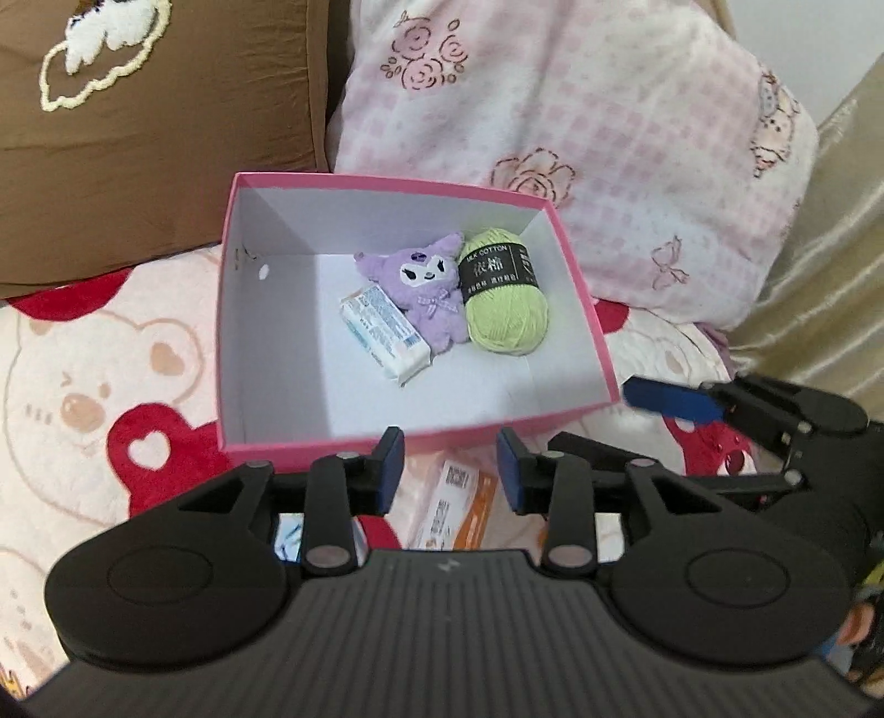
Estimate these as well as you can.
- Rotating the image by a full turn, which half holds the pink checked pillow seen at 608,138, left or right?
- right
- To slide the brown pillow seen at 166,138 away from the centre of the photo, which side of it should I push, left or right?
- right
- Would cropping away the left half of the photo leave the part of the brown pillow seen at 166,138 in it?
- no
